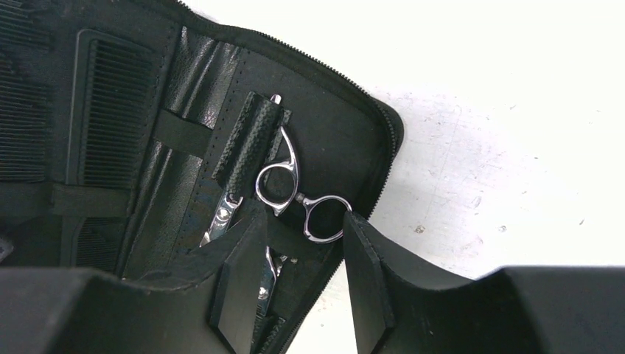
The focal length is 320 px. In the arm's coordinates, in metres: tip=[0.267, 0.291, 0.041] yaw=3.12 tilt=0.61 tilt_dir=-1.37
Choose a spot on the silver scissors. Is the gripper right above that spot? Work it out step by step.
Silver scissors: at (290, 165)
Going straight down, the gripper lands at: (310, 199)
Error right in the image ≈ -0.011 m
Error up in the image ≈ 0.018 m
Image right, in the arm's axes = (cos(yaw), sin(yaw)) = (cos(3.12), sin(3.12)) = (-1.000, 0.022)
Image up, in the arm's axes = (-sin(yaw), cos(yaw)) = (-0.022, -1.000)
Move = error right * image right + error up * image up = -0.011 * (-1.000, 0.022) + 0.018 * (-0.022, -1.000) = (0.011, -0.018) m
Goal = tip + move = (0.267, 0.291) + (0.011, -0.018) = (0.278, 0.273) m
Distance to move = sqrt(0.011^2 + (-0.018)^2) = 0.021 m
Lined up (within 0.02 m)? 0.021 >= 0.02, so no
